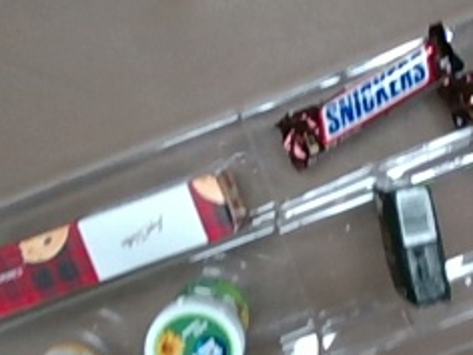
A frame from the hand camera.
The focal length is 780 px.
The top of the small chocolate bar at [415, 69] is 5cm above the table.
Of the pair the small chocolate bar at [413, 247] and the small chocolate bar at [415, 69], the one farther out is the small chocolate bar at [415, 69].
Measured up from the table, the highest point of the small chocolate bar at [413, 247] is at 14cm.
